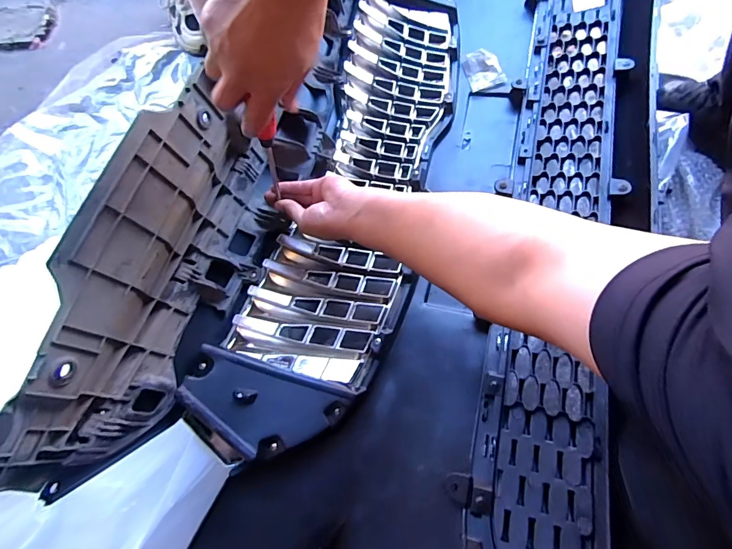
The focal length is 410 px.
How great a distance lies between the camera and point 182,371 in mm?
482

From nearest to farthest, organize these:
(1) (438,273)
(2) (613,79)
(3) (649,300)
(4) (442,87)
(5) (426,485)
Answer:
1. (3) (649,300)
2. (1) (438,273)
3. (5) (426,485)
4. (2) (613,79)
5. (4) (442,87)

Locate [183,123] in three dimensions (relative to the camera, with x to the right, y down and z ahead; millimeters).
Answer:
(-191, -160, 423)

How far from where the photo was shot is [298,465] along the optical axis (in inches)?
18.93

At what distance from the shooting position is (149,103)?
768 millimetres

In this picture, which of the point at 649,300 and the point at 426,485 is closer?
the point at 649,300

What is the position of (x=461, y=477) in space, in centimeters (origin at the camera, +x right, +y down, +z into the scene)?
(10.1, 21.2, 44.0)

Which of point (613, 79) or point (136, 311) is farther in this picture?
point (613, 79)

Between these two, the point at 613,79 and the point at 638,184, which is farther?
the point at 613,79

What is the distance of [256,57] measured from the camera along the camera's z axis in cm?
30.9

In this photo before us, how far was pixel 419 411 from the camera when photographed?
1.712 feet

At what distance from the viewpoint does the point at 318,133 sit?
0.622 metres

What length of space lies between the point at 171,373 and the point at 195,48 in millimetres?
646

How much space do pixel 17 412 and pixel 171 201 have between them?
217 millimetres

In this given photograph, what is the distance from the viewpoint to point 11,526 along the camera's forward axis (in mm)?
437

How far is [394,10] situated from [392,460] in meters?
0.721

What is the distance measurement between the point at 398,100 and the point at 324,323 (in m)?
0.400

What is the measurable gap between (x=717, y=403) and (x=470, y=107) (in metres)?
0.647

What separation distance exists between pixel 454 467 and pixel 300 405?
7.63 inches

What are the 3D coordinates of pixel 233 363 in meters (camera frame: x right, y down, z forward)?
(-0.151, 0.100, 0.480)

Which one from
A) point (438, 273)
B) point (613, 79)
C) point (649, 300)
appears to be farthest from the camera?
point (613, 79)

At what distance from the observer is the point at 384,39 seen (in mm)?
691

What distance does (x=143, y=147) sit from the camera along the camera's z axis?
0.388 meters
